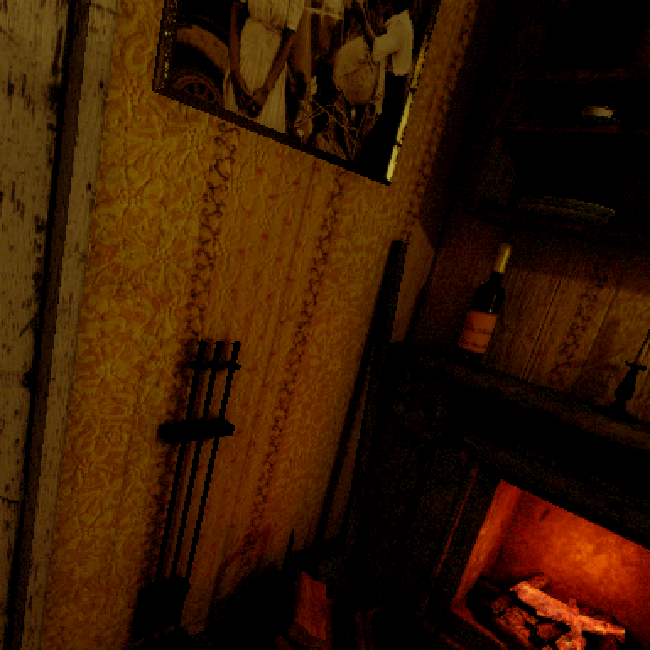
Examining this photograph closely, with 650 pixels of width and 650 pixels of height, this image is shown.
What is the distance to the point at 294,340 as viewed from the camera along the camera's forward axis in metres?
1.91

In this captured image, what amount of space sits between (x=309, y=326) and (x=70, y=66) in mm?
1087

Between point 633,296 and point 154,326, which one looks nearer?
point 154,326

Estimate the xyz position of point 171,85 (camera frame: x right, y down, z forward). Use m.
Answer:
(-0.37, -0.55, 1.32)

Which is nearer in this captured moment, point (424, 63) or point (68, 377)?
point (68, 377)

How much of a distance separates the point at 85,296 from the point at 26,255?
0.17 m

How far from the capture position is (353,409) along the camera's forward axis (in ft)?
7.65

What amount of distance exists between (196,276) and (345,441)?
3.79ft

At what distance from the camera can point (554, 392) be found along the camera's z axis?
2090 mm

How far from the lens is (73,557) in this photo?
142 centimetres

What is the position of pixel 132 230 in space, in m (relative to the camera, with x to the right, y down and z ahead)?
(-0.48, -0.23, 1.33)

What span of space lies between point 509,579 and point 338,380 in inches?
56.0

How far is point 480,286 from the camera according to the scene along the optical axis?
219 cm

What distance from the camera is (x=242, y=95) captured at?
148cm

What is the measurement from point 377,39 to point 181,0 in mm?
723

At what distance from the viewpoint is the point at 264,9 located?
147 cm

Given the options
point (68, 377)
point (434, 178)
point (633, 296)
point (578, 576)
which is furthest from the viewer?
point (578, 576)

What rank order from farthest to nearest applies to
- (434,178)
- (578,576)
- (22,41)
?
(578,576)
(434,178)
(22,41)

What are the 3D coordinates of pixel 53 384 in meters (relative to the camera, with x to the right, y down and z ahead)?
(-0.65, 0.14, 1.21)

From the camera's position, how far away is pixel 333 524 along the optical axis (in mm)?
2497

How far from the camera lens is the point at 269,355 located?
1832 millimetres

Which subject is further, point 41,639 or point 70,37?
point 41,639

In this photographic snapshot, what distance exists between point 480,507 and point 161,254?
1.68 metres
